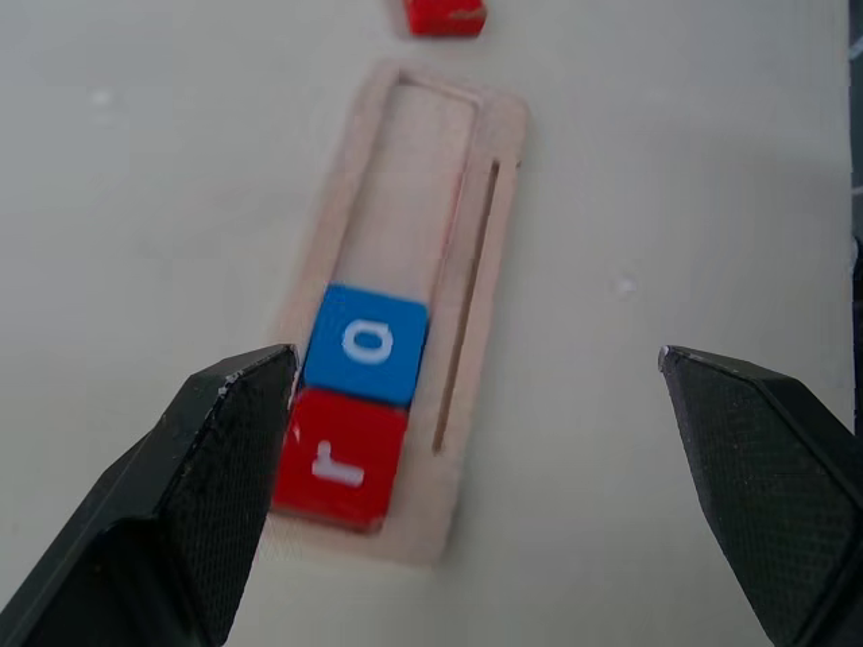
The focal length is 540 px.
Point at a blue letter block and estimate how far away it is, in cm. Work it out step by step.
Location: (370, 333)
Edge pixels: (313, 332), (420, 356)
Span in the image = sqrt((420 - 313)^2 + (356 - 332)^2) = 110 px
True span: about 3.0 cm
Distance from the camera = focal length * true span / span in the image = 540 * 3.0 / 110 = 14.7 cm
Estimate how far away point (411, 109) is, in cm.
19.2
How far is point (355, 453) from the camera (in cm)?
13.8
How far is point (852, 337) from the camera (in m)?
0.19
